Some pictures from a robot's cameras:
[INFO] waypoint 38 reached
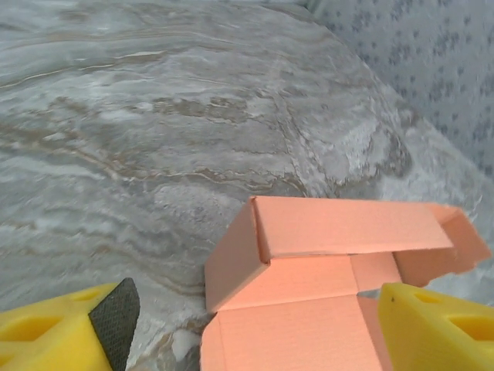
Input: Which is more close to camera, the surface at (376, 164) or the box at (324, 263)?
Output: The box at (324, 263).
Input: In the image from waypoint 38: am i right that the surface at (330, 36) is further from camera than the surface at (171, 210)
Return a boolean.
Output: True
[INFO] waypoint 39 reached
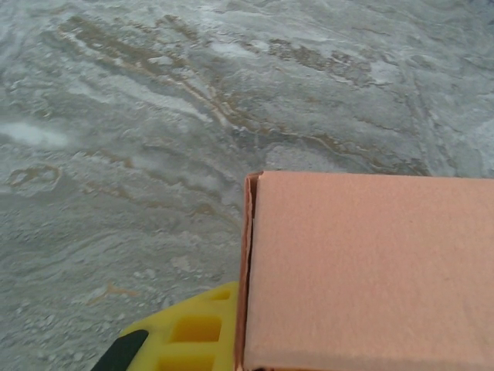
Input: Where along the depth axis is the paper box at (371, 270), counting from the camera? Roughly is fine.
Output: 56 mm.
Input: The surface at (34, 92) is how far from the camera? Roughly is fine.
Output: 170 mm.
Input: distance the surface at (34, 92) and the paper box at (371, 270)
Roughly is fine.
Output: 197 mm.
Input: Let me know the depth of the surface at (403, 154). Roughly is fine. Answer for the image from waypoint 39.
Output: 273 mm.
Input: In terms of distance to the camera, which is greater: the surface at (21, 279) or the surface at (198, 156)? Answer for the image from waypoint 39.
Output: The surface at (198, 156).
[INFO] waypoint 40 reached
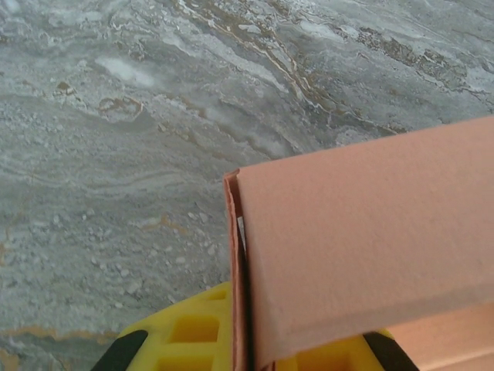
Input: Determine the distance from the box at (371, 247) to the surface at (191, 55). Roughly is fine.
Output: 179 mm.
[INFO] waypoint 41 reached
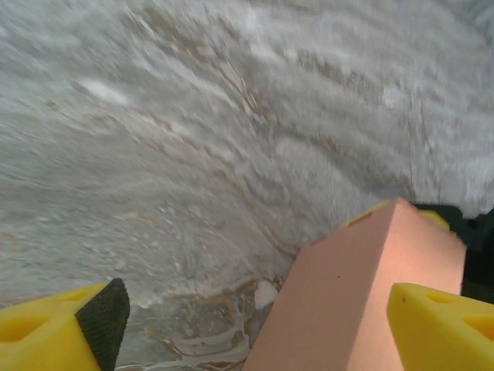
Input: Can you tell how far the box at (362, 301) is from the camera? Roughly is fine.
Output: 118 mm.
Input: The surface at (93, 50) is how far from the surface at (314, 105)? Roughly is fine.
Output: 194 mm.
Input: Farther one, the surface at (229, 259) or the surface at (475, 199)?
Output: The surface at (475, 199).
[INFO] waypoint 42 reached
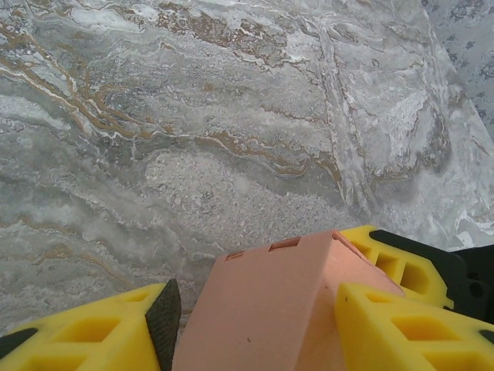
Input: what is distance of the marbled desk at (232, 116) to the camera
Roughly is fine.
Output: 222 mm.
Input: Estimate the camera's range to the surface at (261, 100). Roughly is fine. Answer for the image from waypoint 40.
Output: 195 mm.
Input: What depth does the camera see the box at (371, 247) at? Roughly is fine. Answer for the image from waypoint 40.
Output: 53 mm.
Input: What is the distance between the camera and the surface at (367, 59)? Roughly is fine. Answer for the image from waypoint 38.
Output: 686 mm.
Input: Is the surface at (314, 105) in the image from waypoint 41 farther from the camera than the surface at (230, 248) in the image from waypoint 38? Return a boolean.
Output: True
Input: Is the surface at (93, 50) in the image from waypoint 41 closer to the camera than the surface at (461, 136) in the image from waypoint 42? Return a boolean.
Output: True
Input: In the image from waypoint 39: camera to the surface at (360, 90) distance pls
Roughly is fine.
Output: 291 mm.
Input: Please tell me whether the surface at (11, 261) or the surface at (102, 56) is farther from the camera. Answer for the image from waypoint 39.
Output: The surface at (102, 56).
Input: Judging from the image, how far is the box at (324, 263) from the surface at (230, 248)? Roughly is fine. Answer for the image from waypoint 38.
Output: 135 mm.
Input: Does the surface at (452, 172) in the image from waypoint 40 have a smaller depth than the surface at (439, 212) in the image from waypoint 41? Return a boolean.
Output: True
